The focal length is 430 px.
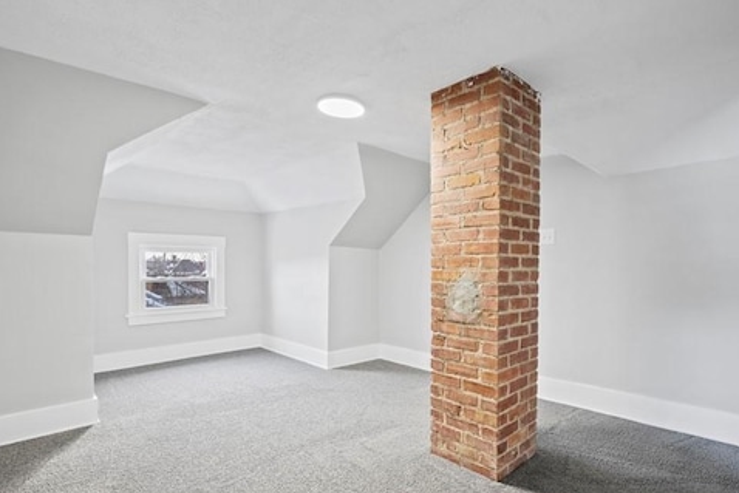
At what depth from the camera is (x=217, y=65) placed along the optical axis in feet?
8.09

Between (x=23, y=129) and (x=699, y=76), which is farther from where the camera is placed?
(x=23, y=129)

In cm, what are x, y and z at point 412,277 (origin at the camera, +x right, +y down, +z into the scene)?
(53, 38, 514)

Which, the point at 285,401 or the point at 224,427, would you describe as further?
the point at 285,401

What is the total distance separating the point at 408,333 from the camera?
5.17 meters

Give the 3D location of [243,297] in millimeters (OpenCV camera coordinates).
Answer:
(-1749, 732, 6134)

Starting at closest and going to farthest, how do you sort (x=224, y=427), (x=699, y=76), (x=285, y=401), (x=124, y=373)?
(x=699, y=76) < (x=224, y=427) < (x=285, y=401) < (x=124, y=373)

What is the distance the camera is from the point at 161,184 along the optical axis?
5.15 metres

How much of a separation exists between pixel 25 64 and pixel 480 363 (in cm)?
294

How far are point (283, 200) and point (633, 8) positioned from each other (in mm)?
4429

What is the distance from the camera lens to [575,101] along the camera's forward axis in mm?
2690

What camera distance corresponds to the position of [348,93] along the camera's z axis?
2813 millimetres

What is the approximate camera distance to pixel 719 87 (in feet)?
7.67

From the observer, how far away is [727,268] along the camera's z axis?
2876mm

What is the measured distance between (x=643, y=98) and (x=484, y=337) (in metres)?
1.74

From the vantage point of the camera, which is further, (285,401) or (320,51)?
(285,401)

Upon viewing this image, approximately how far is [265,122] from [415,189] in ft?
6.32

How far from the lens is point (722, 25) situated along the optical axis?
183 centimetres

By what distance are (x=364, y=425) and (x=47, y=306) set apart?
8.05ft

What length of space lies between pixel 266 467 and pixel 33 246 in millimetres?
2285

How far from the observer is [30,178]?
9.67ft

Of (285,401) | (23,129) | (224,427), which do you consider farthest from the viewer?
(285,401)

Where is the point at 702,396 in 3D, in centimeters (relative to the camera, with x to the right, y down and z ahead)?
(243, 110, 294)
